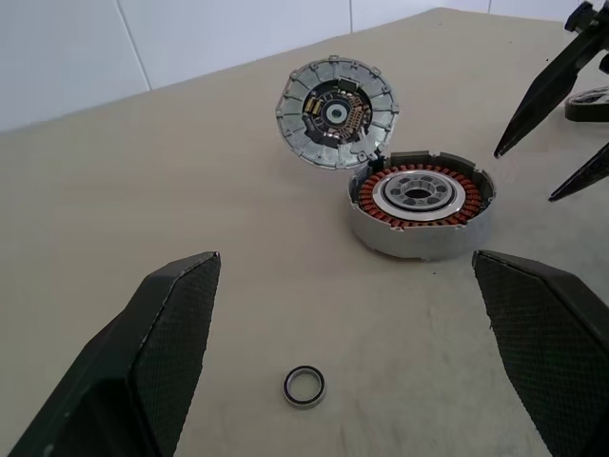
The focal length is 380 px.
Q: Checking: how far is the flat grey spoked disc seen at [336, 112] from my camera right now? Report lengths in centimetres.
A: 27.6 centimetres
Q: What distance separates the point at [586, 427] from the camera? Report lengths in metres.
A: 0.062 metres
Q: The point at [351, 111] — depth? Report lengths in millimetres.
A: 275 millimetres
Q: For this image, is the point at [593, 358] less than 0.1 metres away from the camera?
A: Yep
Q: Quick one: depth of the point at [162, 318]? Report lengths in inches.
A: 2.6 inches
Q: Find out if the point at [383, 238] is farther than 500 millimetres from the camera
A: Nope
